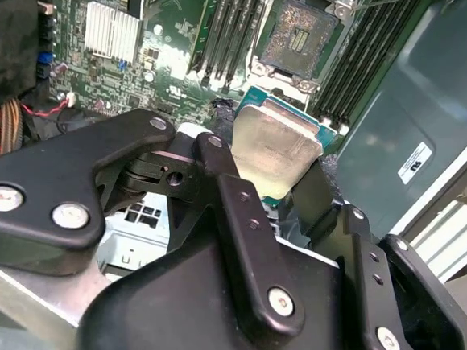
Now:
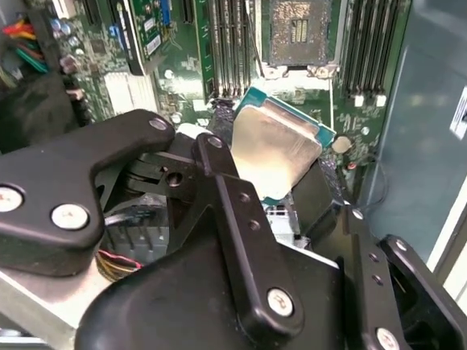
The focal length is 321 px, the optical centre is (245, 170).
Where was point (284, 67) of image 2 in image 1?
[272, 68]
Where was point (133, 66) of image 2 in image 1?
[132, 5]
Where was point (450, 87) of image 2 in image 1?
[408, 138]
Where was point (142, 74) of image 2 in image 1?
[138, 18]
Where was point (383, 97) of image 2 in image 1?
[346, 128]
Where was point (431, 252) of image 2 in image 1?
hidden
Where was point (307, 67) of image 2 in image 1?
[292, 76]
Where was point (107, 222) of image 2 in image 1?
hidden
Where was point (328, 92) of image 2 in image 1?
[303, 105]
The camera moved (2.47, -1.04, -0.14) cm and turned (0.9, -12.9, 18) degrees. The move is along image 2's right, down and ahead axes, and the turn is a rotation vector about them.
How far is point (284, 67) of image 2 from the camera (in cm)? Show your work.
Same point in image 1: (272, 68)
Lens distortion: small
With the camera's turn undone = (272, 68) rotated by (-0.9, 12.9, -18) degrees = (312, 55)
Shift in x = 312 - 284 = 28 px
Pixels from centre = 312 - 245 = 67 px
Depth = (focal length * move right - pixels from centre * move ahead) / shift = (321 * 2.47 - 67 * (-0.14)) / 28 = (792.87 - (-9.38)) / 28 = 802.25 / 28 = 28.7 cm
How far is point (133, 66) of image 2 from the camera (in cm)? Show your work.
Same point in image 1: (132, 5)
Lens distortion: small
With the camera's turn undone = (132, 5) rotated by (-0.9, 12.9, -18) degrees = (167, 51)
Shift in x = 167 - 133 = 34 px
Pixels from centre = 167 - 245 = -78 px
Depth = (focal length * move right - pixels from centre * move ahead) / shift = (321 * 2.47 - (-78) * (-0.14)) / 34 = (792.87 - 10.92) / 34 = 781.95 / 34 = 23.0 cm
